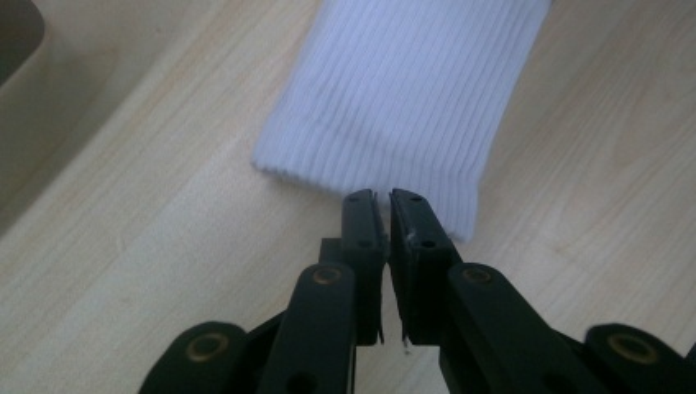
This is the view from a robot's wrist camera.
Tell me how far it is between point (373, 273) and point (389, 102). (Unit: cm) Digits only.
6.7
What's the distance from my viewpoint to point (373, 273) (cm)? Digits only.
6.6
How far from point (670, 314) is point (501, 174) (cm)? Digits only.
9.2
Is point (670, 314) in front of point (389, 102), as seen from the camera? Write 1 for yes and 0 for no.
0
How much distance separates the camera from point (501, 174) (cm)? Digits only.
13.8
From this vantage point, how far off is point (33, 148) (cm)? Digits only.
11.6
